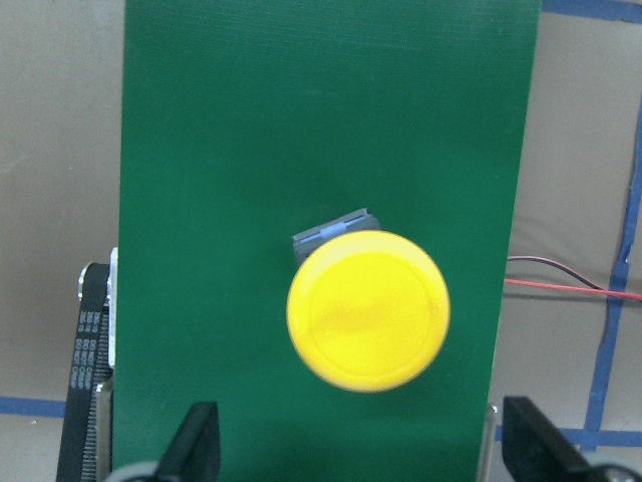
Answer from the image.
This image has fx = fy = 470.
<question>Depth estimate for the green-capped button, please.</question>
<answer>can't see any green-capped button</answer>
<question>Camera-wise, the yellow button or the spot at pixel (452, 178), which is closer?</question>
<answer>the yellow button</answer>
